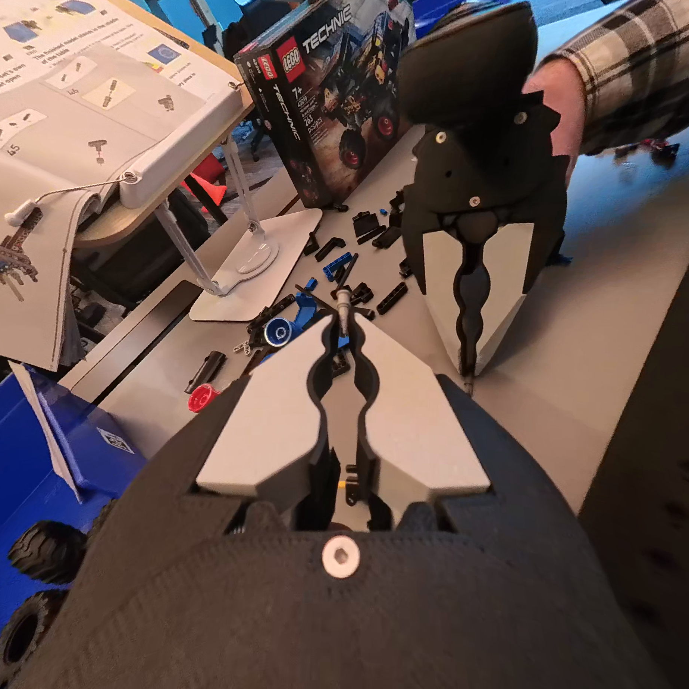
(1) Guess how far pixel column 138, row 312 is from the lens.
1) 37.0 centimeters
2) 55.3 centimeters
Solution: 2)
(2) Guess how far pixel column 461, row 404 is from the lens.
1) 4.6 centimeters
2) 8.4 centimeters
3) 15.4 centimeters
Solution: 2)
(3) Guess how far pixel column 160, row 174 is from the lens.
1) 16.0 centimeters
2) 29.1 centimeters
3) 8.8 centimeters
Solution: 2)
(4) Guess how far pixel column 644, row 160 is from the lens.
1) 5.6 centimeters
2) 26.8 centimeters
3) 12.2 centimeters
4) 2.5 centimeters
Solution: 2)
